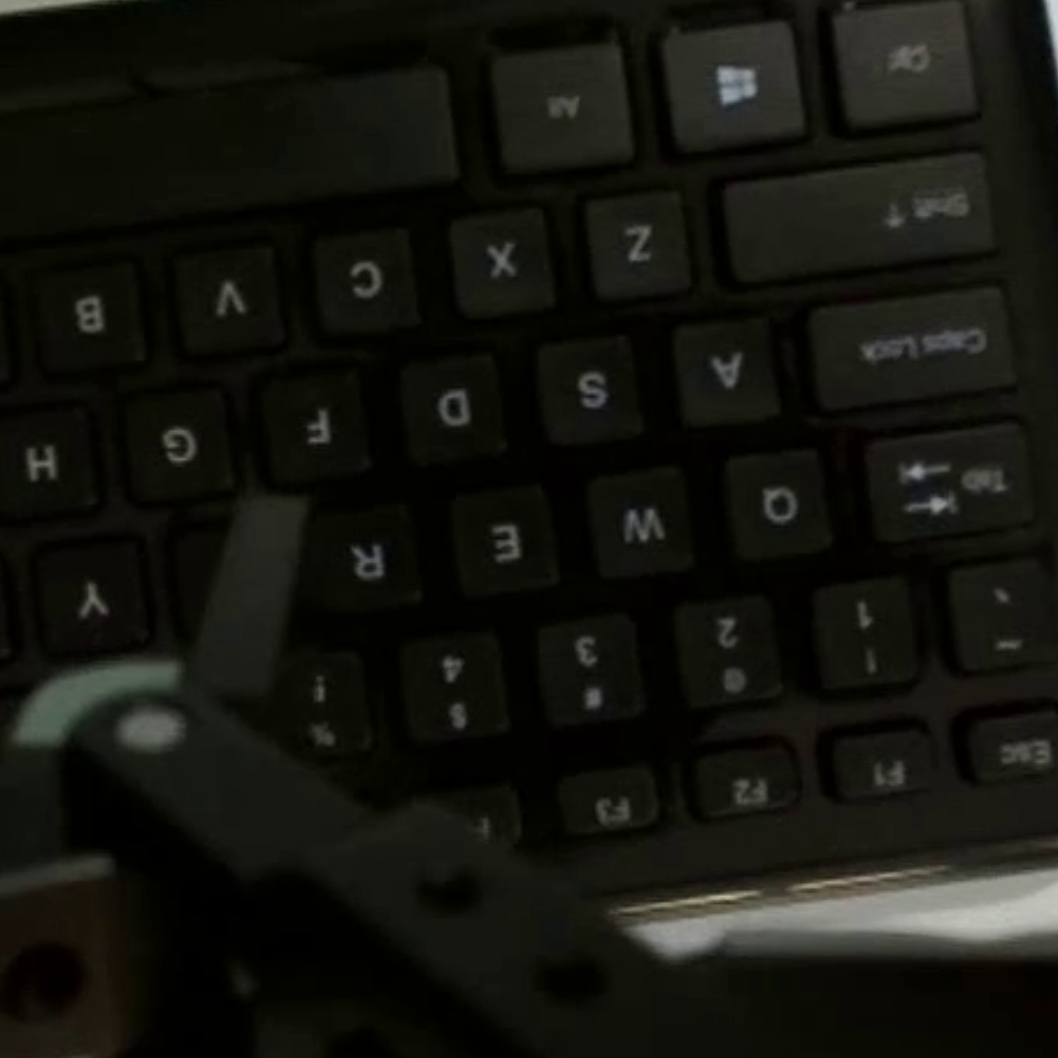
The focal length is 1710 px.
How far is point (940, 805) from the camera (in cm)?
23.6
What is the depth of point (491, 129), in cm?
23.5
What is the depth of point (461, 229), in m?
0.233
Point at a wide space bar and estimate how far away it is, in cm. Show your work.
Location: (340, 138)
Edges: (36, 117), (51, 235)
Span in pixels = √((51 − 36)² + (235 − 117)²) = 119 px
Physical span ≈ 1.6 cm
Depth = focal length × physical span / span in pixels = 1710 × 1.6 / 119 = 23.0 cm
